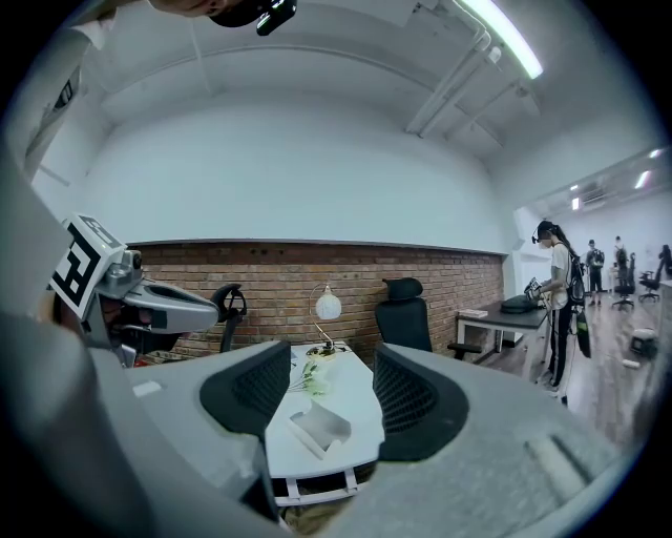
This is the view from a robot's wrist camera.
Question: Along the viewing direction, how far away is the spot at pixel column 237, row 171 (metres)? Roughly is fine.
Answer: 0.90 m from the camera.

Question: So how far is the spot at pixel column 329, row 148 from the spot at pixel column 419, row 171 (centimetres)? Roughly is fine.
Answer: That's roughly 87 cm.

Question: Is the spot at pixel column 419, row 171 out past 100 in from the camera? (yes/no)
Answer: No.

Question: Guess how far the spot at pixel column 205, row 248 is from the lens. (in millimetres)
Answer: 936 mm.

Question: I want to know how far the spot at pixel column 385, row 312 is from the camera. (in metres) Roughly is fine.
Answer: Roughly 0.95 m.

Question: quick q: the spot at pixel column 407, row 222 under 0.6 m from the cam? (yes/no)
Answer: No.

